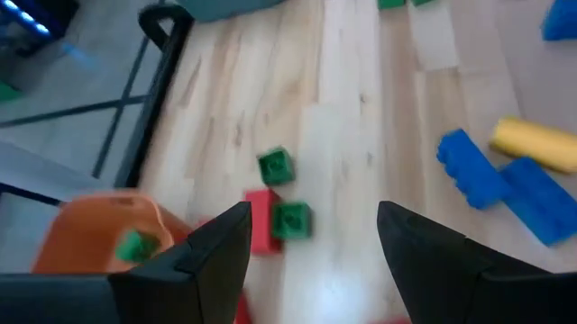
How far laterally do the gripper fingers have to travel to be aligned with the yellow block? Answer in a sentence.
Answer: The off-center distance of the yellow block from the gripper centerline is 178 mm right.
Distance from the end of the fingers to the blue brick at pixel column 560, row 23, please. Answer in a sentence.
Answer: From the fingertips, the distance to the blue brick at pixel column 560, row 23 comes to 337 mm.
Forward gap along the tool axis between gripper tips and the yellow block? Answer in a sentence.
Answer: To be level with the yellow block, the gripper must still advance 131 mm.
